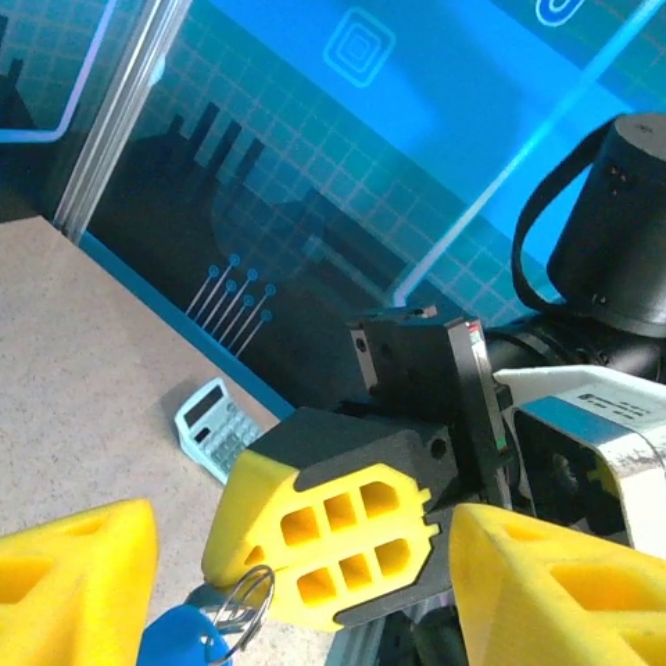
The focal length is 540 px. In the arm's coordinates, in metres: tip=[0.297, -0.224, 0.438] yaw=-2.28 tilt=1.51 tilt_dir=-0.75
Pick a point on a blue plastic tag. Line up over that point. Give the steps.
Blue plastic tag: at (172, 641)
Where the gripper would land: (173, 661)
Error right in the image: about 0.000 m
Error up in the image: about 0.005 m
Image right, in the arm's axes = (cos(yaw), sin(yaw)) = (cos(-2.28), sin(-2.28)) = (-0.651, -0.759)
Image up, in the arm's axes = (-sin(yaw), cos(yaw)) = (0.759, -0.651)
Move = error right * image right + error up * image up = 0.000 * (-0.651, -0.759) + 0.005 * (0.759, -0.651) = (0.004, -0.003) m
Target = tip + move = (0.297, -0.224) + (0.004, -0.003) = (0.301, -0.227) m
Length of the move = sqrt(0.004^2 + (-0.003)^2) = 0.005 m
Lined up before the move (within 0.02 m)? 0.005 < 0.02, so yes
